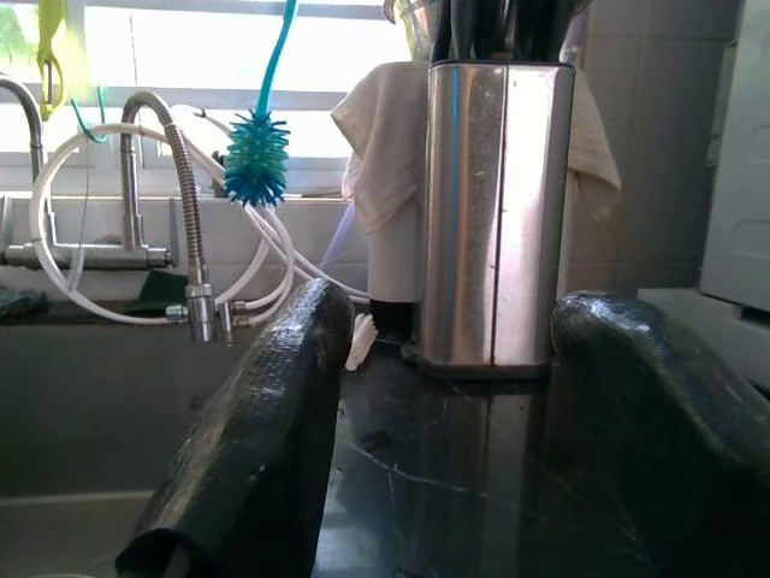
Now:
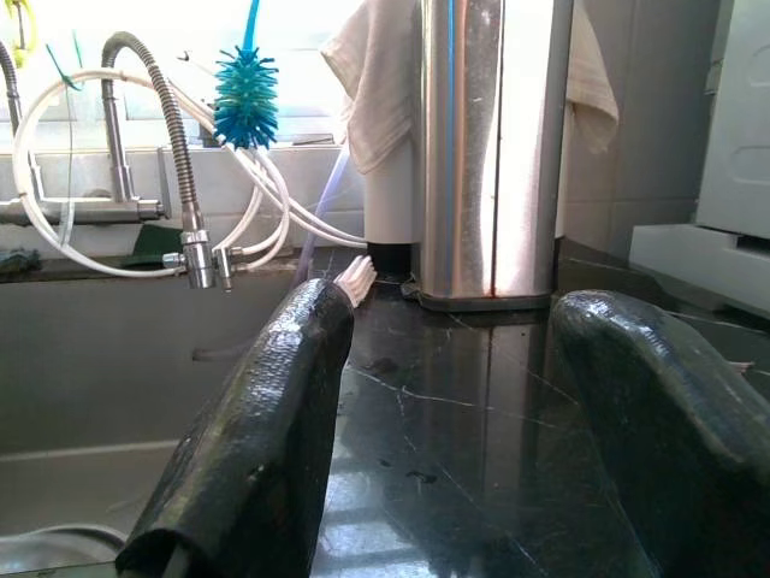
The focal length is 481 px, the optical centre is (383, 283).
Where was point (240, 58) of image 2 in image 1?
[252, 120]
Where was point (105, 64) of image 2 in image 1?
[125, 119]
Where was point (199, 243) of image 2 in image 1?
[202, 297]
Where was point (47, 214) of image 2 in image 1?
[58, 259]
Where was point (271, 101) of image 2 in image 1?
[281, 162]
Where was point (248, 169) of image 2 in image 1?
[256, 222]
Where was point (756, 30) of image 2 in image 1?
[753, 110]
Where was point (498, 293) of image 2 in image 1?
[497, 361]
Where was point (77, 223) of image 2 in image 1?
[86, 268]
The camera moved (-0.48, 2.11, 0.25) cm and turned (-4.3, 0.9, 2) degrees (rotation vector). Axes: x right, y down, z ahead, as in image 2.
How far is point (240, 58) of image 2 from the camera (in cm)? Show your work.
In image 1: (252, 120)
Lens distortion: small
Without the rotation = (252, 120) rotated by (4.3, -0.9, -2) degrees = (233, 83)
Disparity in y = 83 − 58 = 25 px
Pixels from centre = 83 − 283 = -200 px
Depth = (focal length × move down − pixels from centre × move ahead) / disparity = (481 × 2.11 − (-200) × 0.25) / 25 = (1014.91 − (-50)) / 25 = 1064.91 / 25 = 42.6 cm
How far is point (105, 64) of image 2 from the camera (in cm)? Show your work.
In image 1: (125, 119)
Lens distortion: small
Without the rotation = (125, 119) rotated by (4.3, -0.9, -2) degrees = (101, 86)
Disparity in y = 86 − 64 = 22 px
Pixels from centre = 86 − 283 = -197 px
Depth = (focal length × move down − pixels from centre × move ahead) / disparity = (481 × 2.11 − (-197) × 0.25) / 22 = (1014.91 − (-49.25)) / 22 = 1064.16 / 22 = 48.4 cm
